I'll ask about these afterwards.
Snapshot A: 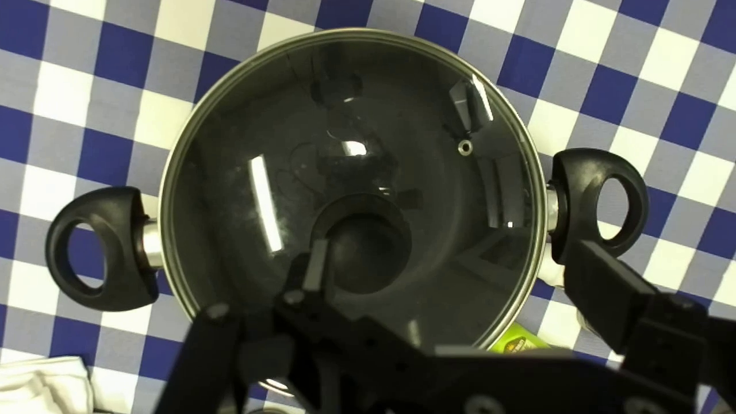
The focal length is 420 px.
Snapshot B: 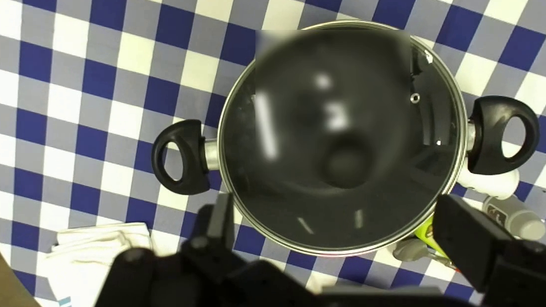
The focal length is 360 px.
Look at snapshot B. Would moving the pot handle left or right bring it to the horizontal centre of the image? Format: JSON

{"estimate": "left"}

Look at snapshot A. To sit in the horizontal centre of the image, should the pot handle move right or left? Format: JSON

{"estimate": "right"}

